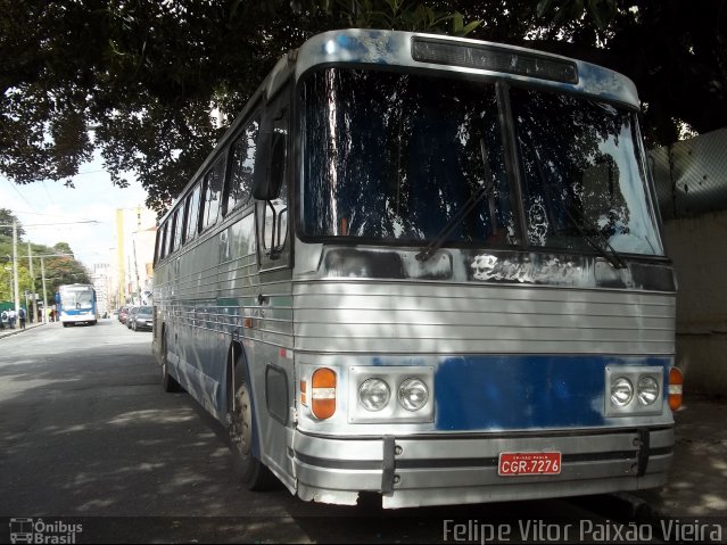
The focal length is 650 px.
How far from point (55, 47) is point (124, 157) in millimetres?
7993

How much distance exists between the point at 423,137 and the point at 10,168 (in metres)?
15.4

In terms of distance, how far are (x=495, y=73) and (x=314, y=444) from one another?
96.8 inches

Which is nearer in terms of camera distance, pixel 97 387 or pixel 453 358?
pixel 453 358

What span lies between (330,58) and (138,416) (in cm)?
670

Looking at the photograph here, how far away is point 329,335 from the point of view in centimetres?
354

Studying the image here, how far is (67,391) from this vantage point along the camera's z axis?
38.1 ft

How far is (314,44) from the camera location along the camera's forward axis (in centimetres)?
385

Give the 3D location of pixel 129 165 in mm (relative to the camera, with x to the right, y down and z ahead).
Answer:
(-6399, -2920, 17787)

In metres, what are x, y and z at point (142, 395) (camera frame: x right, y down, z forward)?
(-3.75, 2.09, 11.07)

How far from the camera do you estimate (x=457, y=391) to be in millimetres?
3632

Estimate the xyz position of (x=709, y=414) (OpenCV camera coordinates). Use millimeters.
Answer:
(3773, 1551, 7102)

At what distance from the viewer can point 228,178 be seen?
6.19 meters

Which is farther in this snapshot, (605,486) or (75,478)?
(75,478)

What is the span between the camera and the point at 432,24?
20.1 ft

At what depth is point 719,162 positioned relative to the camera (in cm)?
811

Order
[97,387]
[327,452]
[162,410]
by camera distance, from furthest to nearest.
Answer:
[97,387]
[162,410]
[327,452]

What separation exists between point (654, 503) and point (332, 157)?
10.6 ft

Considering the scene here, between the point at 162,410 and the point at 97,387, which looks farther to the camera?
the point at 97,387

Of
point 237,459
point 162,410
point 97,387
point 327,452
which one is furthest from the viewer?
point 97,387

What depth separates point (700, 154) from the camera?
27.4ft

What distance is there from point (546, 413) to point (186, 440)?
4.81 meters

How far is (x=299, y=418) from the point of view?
145 inches
